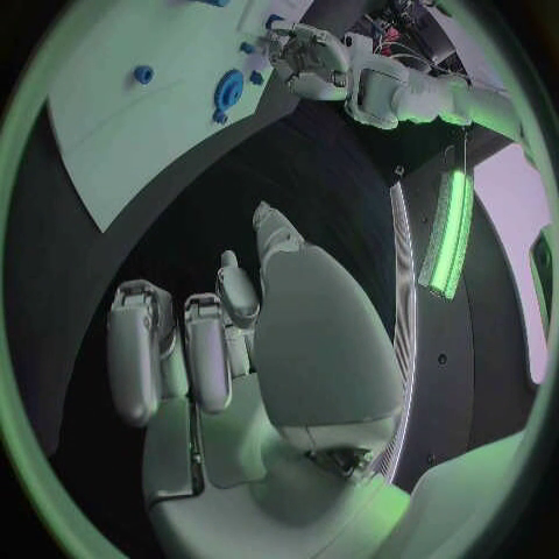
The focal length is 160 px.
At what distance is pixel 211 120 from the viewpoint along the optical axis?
0.696 ft

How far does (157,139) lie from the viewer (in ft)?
0.453

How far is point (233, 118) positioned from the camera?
0.268 metres

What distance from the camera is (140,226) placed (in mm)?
215

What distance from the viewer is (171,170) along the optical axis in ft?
0.723

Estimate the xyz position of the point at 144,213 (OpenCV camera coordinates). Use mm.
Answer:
(-228, -92, 211)

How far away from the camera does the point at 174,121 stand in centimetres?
14.3

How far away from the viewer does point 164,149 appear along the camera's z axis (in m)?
0.163

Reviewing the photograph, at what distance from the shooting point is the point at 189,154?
24.0cm

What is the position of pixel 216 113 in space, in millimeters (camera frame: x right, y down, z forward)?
(-103, -230, 204)

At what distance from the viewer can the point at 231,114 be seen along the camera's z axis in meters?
0.250

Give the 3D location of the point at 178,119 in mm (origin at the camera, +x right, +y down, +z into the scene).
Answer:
(-131, -174, 147)
